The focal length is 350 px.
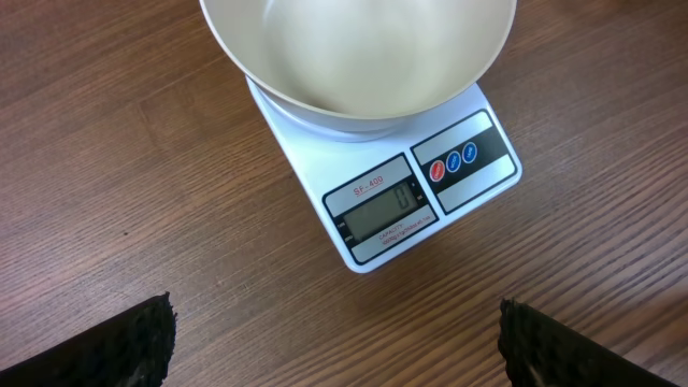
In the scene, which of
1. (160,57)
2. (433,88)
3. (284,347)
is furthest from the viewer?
(160,57)

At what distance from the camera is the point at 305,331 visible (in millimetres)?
247

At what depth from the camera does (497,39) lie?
18.0 centimetres

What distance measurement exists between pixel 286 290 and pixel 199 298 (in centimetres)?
6.1

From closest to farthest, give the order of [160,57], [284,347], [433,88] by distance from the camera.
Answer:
[433,88], [284,347], [160,57]

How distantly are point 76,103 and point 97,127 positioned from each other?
2.4cm

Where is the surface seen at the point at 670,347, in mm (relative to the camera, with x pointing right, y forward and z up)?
(253, 269, -119)

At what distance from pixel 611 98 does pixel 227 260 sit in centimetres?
34.3

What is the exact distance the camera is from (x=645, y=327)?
269mm

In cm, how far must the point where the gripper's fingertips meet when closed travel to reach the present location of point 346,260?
14.5

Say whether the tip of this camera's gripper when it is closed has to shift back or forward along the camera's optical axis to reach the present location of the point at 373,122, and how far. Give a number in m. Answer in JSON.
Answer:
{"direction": "forward", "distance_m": 0.075}

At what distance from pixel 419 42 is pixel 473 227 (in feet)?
0.466

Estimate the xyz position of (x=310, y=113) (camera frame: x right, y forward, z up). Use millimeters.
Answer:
(-17, 170, 40)

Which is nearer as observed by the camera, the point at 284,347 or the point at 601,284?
the point at 284,347

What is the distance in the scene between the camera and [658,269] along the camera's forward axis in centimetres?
27.7

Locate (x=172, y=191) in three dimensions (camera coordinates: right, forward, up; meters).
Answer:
(-0.126, 0.254, 0.002)

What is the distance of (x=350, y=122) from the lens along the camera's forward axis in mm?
171

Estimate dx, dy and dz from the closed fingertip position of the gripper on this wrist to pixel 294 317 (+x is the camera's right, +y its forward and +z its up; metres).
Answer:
(-0.035, 0.153, -0.054)

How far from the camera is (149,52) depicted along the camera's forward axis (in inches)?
10.55

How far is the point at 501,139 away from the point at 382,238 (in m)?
0.117

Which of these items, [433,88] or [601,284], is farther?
[601,284]

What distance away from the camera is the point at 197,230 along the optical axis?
251 millimetres

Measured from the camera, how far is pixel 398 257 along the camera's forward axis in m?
0.261

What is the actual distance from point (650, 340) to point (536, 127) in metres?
0.187

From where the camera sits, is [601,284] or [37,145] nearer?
[37,145]

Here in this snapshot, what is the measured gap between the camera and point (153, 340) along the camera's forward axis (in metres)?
0.084

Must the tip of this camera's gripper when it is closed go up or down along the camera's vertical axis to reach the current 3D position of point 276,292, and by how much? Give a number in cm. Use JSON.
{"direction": "down", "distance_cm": 3.7}
